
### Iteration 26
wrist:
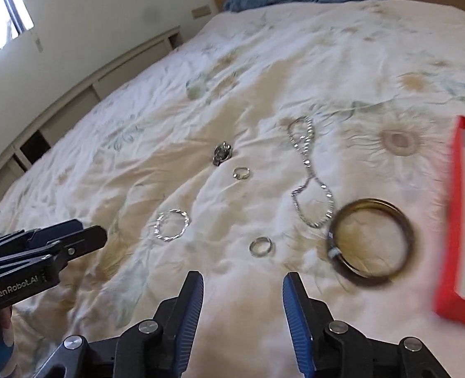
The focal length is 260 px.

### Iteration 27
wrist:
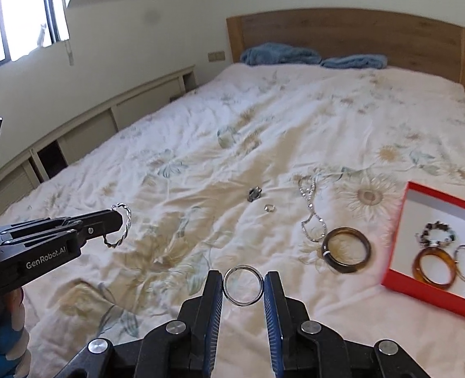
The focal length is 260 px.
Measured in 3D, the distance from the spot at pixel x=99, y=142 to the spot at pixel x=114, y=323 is 158 centimetres.
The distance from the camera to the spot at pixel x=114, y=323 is 29 centimetres.
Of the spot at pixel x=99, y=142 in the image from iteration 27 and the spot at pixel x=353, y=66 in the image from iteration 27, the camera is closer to the spot at pixel x=353, y=66 in the image from iteration 27.
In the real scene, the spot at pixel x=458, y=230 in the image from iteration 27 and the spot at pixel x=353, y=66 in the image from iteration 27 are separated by 124 centimetres, point to point.
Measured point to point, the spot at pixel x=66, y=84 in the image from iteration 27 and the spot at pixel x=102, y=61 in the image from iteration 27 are 31 centimetres apart.
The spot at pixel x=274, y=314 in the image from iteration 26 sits 17 centimetres from the camera.
